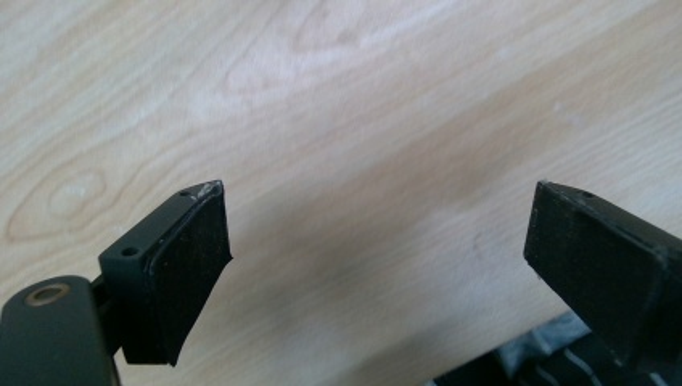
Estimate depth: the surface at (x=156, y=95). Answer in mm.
The surface at (x=156, y=95) appears at a camera distance of 119 millimetres.
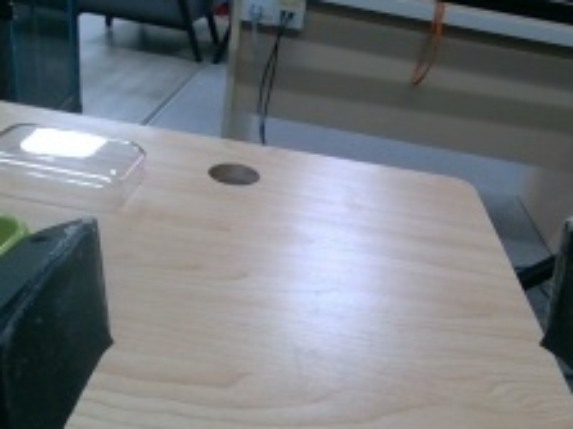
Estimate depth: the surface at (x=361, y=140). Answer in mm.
The surface at (x=361, y=140) appears at a camera distance of 1597 millimetres.
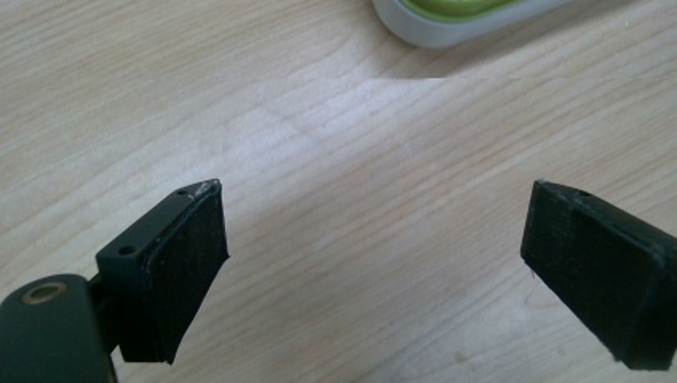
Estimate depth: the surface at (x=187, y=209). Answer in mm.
The surface at (x=187, y=209) appears at a camera distance of 79 millimetres.
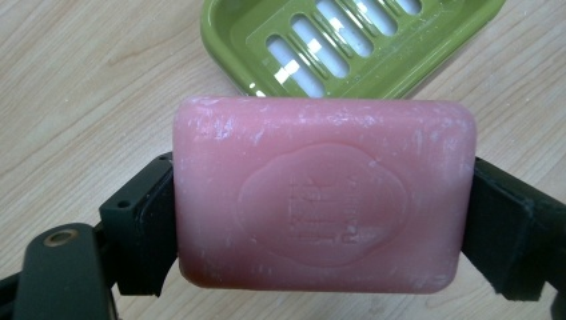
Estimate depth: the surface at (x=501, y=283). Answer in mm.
The surface at (x=501, y=283) appears at a camera distance of 68 millimetres.
